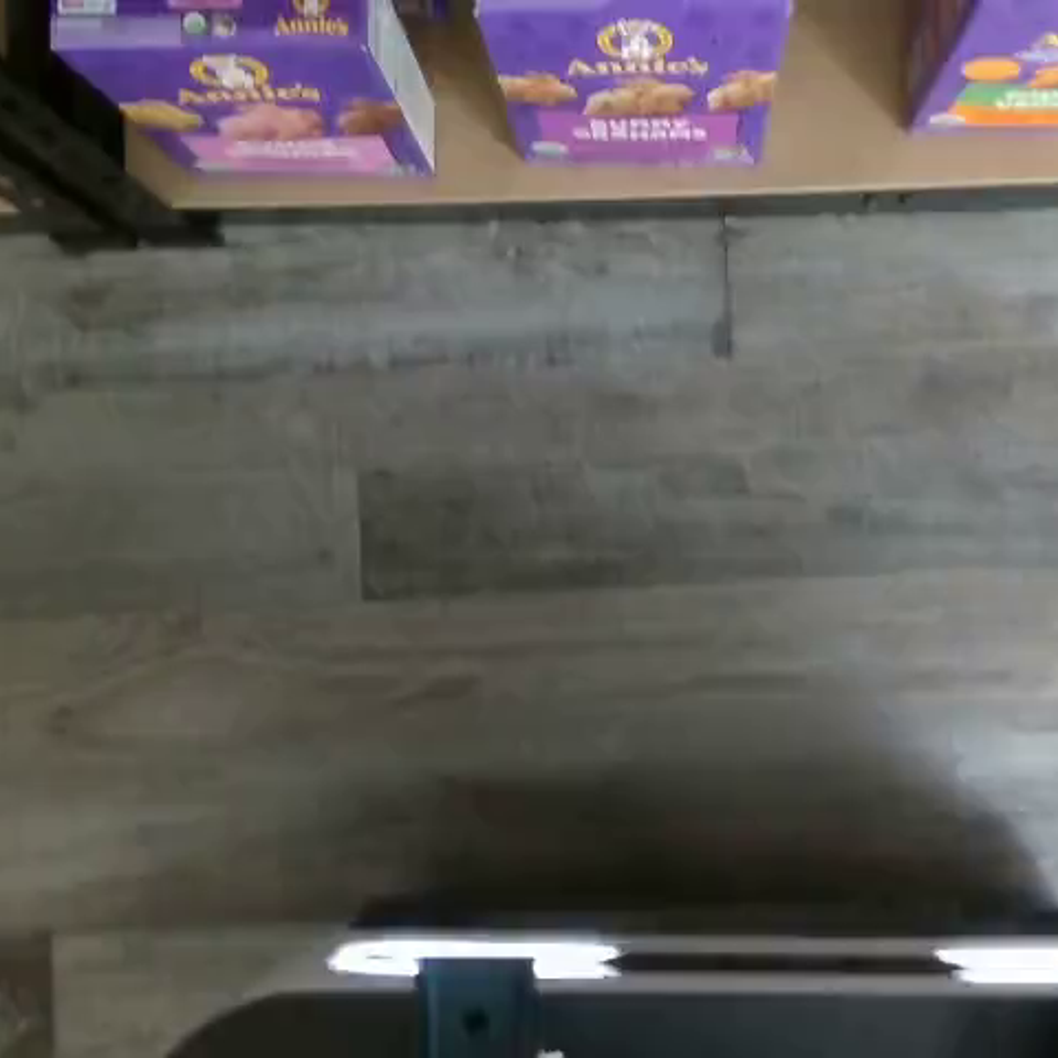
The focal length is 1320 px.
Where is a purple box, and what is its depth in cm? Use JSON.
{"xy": [245, 87], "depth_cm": 62.3}
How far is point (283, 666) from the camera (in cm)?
83.4
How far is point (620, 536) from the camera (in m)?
0.834
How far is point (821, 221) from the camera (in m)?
0.847
